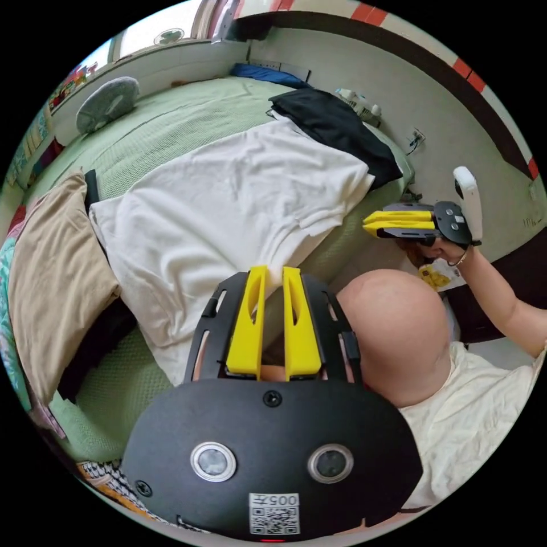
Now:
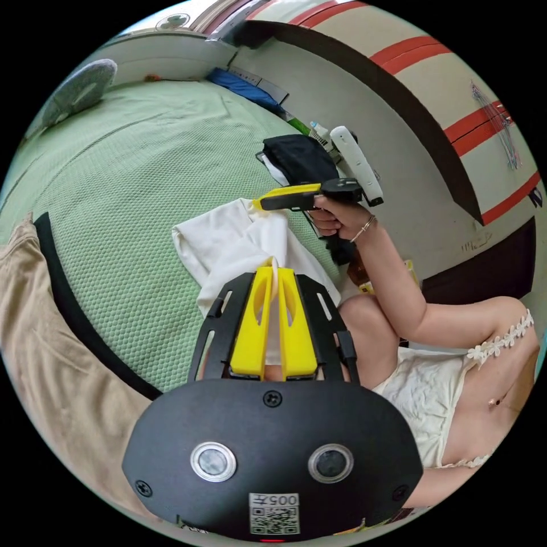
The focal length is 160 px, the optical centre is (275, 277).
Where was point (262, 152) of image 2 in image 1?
[271, 108]
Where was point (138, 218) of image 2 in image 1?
[156, 160]
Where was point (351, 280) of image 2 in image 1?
[409, 259]
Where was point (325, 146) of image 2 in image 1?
[355, 108]
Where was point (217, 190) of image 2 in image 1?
[223, 136]
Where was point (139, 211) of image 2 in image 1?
[158, 157]
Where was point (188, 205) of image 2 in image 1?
[195, 148]
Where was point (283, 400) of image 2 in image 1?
on the gripper
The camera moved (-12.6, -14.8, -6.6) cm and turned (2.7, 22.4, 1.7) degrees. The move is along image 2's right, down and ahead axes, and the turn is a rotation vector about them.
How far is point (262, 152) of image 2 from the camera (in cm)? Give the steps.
In image 1: (271, 108)
Lens distortion: too large to triangulate
Depth ≈ 41.4 cm
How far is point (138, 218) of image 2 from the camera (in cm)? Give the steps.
In image 1: (156, 160)
Lens distortion: too large to triangulate
Depth ≈ 19.8 cm
